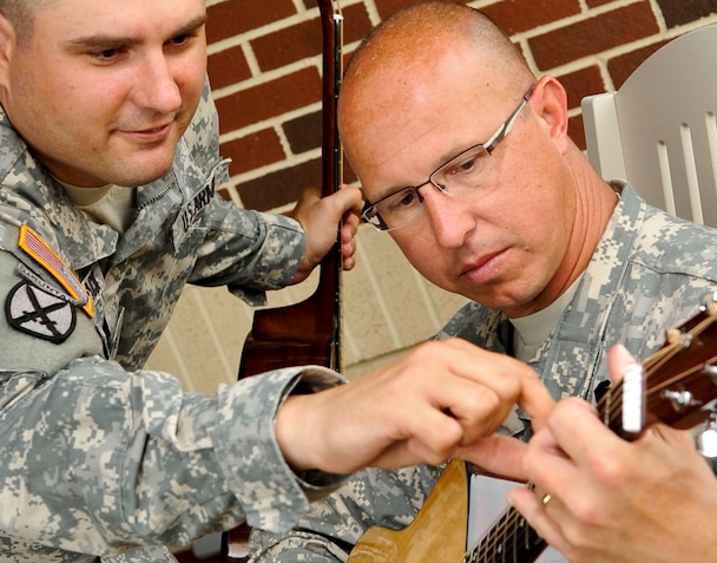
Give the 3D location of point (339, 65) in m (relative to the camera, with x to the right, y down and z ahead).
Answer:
(-0.03, -0.38, 2.22)

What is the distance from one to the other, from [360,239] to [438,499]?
3.93 ft

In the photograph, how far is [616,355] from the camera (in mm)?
1043

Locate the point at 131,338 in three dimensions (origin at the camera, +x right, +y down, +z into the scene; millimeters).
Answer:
(-380, 95, 2104)

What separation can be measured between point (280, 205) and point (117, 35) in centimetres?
126

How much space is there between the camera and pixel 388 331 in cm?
287

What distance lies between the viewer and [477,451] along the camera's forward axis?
1.19 metres

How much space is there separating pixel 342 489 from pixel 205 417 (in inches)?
29.6

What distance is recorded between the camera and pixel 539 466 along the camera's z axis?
1008 mm

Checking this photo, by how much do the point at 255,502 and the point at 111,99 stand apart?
2.18 ft

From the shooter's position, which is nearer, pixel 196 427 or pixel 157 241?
pixel 196 427

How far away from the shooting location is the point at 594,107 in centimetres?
209

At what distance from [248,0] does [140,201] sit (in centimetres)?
91

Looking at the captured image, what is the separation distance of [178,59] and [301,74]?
42.2 inches

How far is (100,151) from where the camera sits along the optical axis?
1676 millimetres

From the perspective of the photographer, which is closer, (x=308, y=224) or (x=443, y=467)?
(x=443, y=467)

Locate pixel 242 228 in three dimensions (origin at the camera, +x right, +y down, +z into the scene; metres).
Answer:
(-0.21, -0.10, 2.25)

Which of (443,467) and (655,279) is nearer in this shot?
(655,279)

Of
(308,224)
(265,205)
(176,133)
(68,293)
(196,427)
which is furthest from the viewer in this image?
(265,205)

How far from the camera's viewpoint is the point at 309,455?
1160 mm

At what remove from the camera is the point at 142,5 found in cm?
158

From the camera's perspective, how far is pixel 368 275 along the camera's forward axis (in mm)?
2833

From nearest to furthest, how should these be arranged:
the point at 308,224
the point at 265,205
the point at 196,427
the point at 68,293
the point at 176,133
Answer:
the point at 196,427, the point at 68,293, the point at 176,133, the point at 308,224, the point at 265,205
